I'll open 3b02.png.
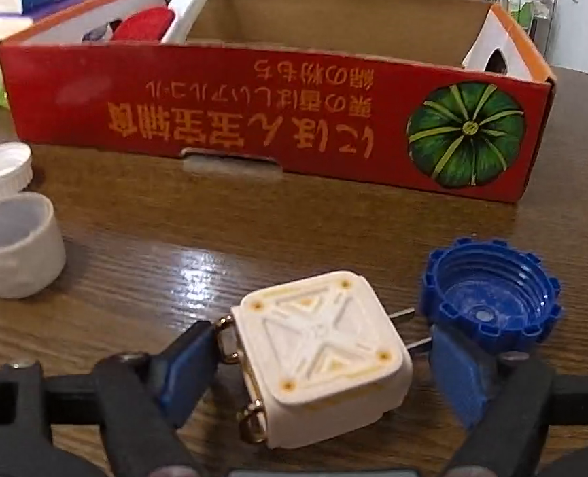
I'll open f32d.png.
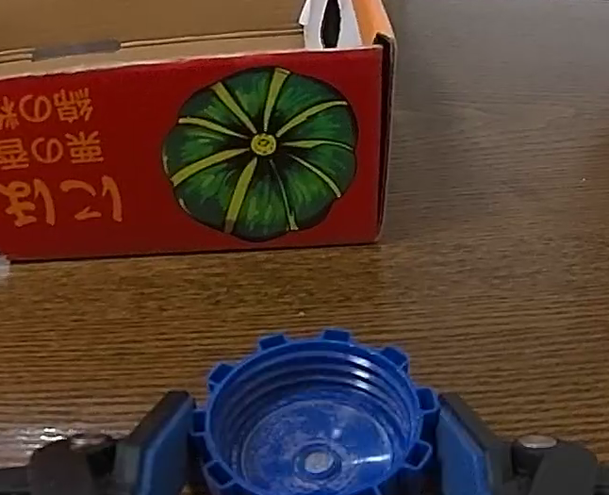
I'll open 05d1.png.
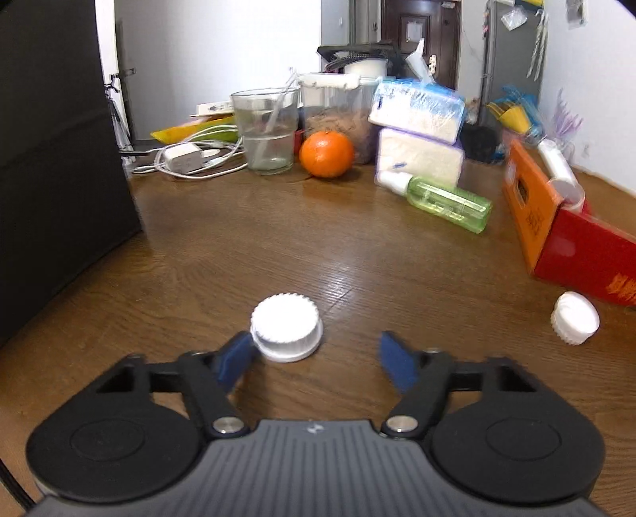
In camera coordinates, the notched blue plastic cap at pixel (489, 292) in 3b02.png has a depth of 182 millimeters.
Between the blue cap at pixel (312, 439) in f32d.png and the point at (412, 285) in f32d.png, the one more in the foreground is the blue cap at pixel (312, 439) in f32d.png.
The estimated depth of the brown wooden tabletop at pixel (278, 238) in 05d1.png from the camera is 252 millimeters.
